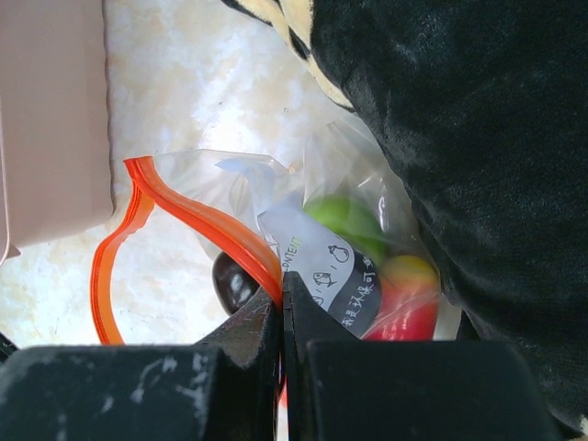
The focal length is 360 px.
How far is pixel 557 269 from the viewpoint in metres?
0.147

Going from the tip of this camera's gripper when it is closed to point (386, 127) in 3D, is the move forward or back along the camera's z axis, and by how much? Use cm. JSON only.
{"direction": "forward", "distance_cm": 4.7}

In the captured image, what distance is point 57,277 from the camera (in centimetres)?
39.6

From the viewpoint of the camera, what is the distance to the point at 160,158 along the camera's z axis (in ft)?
1.152

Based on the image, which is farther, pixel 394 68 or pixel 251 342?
pixel 394 68

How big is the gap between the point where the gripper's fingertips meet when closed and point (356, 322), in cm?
5.6

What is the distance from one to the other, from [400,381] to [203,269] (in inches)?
13.46

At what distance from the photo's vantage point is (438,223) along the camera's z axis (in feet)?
0.698

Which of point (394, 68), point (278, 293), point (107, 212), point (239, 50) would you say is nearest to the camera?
point (278, 293)

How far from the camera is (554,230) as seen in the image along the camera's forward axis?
0.141m

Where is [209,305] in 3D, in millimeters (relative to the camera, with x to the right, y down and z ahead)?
(-85, 82, 360)

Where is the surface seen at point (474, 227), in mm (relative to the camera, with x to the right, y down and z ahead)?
(88, 2, 175)

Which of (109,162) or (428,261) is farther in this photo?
(109,162)

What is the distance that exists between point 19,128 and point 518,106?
11.59 inches

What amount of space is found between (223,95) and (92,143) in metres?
0.131

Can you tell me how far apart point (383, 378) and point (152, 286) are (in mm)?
376

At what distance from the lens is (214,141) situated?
341 mm

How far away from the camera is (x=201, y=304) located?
36.1 centimetres

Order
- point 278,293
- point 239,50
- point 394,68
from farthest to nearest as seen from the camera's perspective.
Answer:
point 239,50
point 394,68
point 278,293

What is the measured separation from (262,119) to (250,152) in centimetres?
3.1

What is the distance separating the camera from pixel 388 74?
0.176m

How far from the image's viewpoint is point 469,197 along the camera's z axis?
167 mm

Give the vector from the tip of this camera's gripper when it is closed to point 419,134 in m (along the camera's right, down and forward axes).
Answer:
(0.065, -0.064, 0.026)

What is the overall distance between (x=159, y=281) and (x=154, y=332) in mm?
56

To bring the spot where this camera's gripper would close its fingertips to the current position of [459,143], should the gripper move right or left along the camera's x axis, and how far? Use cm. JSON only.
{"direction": "right", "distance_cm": 7.7}

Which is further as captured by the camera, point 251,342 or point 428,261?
point 428,261

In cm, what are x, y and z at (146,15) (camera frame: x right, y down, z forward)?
(-14.1, -20.0, 34.2)
